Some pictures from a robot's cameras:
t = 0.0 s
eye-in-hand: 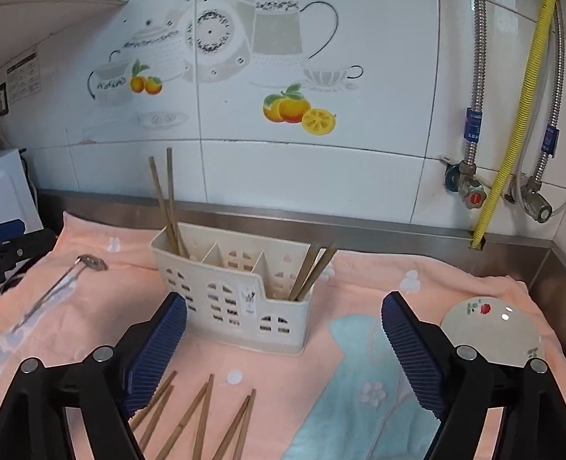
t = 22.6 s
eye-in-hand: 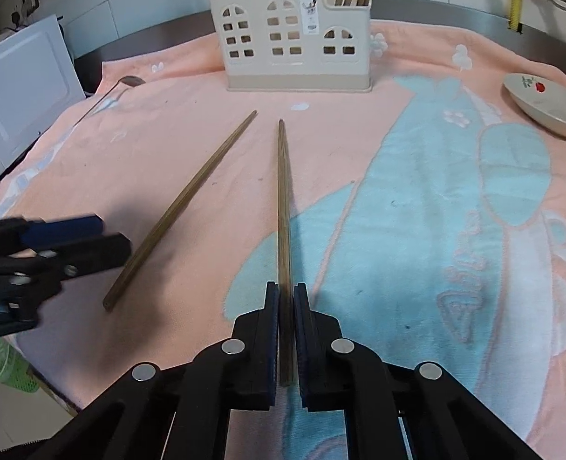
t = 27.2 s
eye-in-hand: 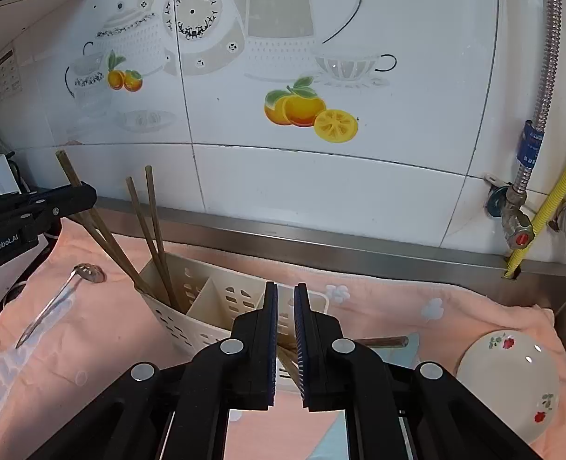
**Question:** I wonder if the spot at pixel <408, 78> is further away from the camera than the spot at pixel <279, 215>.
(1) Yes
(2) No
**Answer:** 2

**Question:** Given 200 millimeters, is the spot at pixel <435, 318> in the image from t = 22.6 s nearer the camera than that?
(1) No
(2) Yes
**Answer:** 2

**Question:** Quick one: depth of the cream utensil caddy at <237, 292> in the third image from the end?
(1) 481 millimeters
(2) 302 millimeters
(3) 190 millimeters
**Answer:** 2

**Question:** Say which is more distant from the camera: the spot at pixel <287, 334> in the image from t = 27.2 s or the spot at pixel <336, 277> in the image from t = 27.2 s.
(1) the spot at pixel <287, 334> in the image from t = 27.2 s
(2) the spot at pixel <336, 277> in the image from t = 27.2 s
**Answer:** 2

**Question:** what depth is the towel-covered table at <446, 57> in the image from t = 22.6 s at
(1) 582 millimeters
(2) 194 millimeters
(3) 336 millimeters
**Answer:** 3

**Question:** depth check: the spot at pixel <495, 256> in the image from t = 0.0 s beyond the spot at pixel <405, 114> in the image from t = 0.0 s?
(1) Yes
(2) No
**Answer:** 1

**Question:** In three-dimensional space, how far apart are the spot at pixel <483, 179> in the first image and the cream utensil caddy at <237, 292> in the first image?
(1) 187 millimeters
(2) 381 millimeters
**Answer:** 2

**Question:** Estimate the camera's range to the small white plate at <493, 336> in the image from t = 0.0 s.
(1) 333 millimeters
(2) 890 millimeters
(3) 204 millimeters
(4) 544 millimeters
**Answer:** 1

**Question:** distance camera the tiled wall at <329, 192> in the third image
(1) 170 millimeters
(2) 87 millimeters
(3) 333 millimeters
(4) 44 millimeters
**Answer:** 3

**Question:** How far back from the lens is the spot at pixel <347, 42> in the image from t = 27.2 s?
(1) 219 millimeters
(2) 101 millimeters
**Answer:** 1

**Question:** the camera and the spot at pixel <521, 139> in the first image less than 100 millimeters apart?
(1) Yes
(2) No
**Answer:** 2

